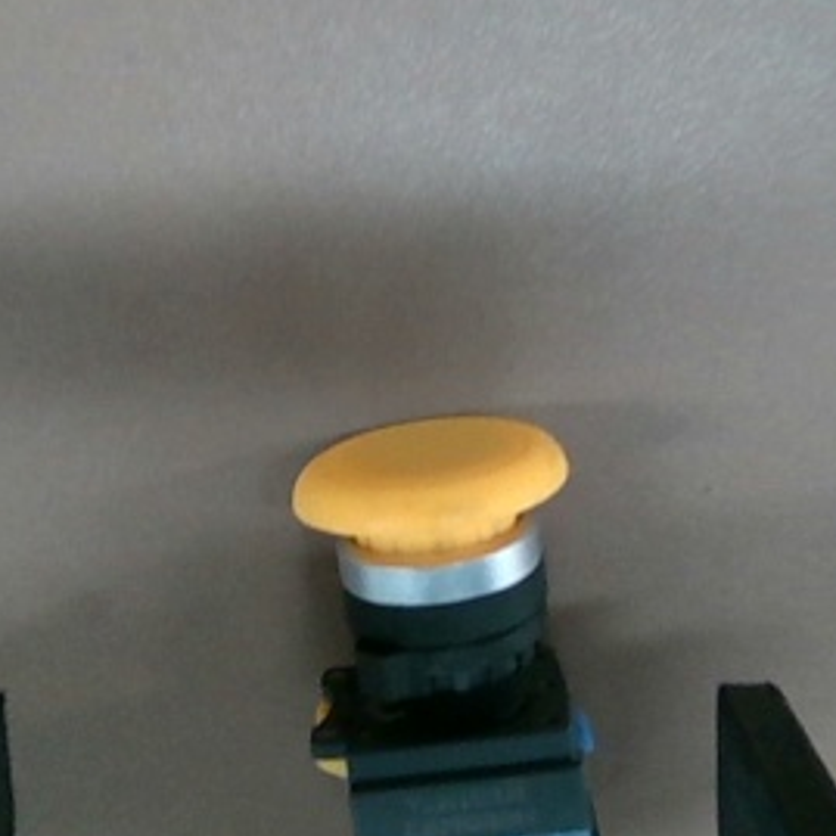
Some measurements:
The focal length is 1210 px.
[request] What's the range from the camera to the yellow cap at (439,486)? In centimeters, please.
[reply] 17.2 centimeters
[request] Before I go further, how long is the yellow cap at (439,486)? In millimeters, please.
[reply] 38 millimeters
